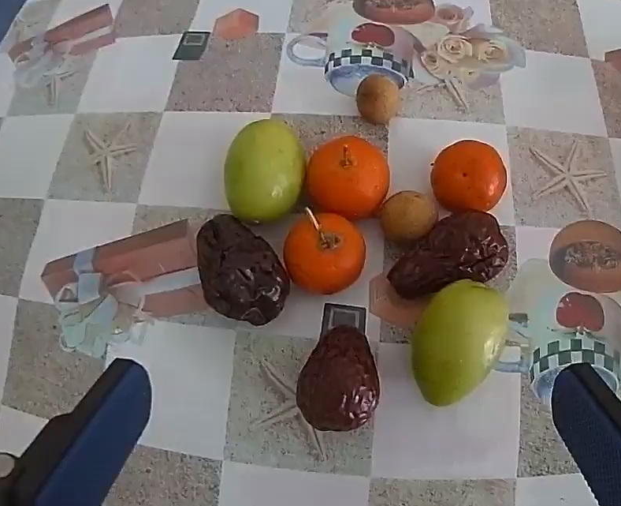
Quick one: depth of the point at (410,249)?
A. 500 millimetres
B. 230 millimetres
B.
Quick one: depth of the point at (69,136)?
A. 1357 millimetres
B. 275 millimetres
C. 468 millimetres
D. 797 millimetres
B.
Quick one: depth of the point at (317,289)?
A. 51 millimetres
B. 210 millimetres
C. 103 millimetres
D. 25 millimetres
B.
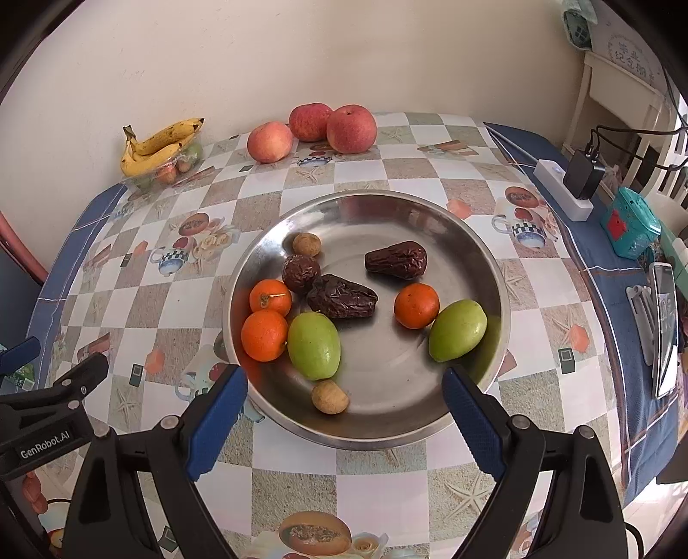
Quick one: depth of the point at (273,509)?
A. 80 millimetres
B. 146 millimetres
B.
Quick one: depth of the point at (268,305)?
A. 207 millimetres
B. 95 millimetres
A.
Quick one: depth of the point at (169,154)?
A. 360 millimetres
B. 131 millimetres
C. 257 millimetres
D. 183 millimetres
A.
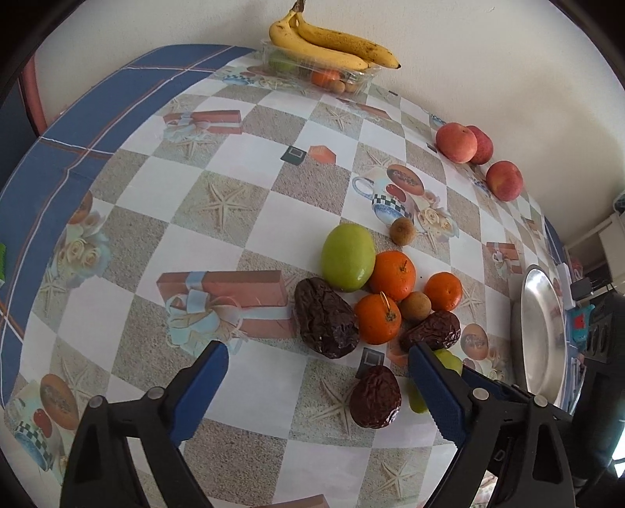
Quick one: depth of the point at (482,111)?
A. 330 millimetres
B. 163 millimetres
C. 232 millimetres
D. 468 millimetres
A.
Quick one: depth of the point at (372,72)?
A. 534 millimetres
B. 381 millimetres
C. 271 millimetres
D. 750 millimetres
C.
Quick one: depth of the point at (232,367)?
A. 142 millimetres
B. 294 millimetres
A.
